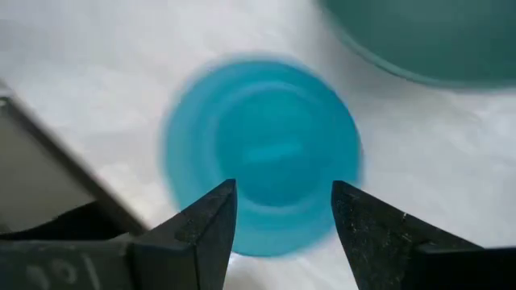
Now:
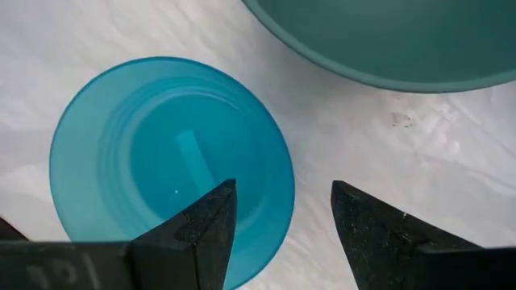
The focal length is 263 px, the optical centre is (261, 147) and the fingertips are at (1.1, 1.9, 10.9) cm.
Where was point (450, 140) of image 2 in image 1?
out of view
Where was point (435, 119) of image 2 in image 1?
[506, 121]
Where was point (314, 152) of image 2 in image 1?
[384, 149]
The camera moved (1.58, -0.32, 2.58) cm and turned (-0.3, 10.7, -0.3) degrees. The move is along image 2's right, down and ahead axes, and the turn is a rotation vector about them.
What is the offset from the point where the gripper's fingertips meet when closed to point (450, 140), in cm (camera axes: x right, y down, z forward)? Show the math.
In image 1: out of view, so can't triangulate
Depth by eye ≈ 15.9 cm
Right of the camera ≈ 11.6 cm
Down from the camera ≈ -0.4 cm
Offset = (right, down, depth) − fingertips = (11.6, -0.4, 15.9) − (1.1, 1.9, 10.9) = (10.5, -2.3, 5.0) cm
Would the fingertips close on that exact spot? no
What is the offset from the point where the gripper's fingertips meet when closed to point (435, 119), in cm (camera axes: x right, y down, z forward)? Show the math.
In image 1: (506, 121)
Lens distortion: small
Corrected for the turn = (506, 121) rotated by (0.3, -10.7, 0.3) degrees = (427, 124)
Shift in x = 427 − 435 = -8 px, too small to triangulate
Depth by eye ≈ 15.8 cm
Right of the camera = (x − centre x) × depth / focal length = (435 − 261) × 15.8 / 263 = 10.5 cm
Down from the camera = (y − centre y) × depth / focal length = (119 − 147) × 15.8 / 263 = -1.7 cm
Offset = (right, down, depth) − fingertips = (10.5, -1.7, 15.8) − (1.1, 1.9, 10.9) = (9.4, -3.6, 4.9) cm
Would the fingertips close on that exact spot? no
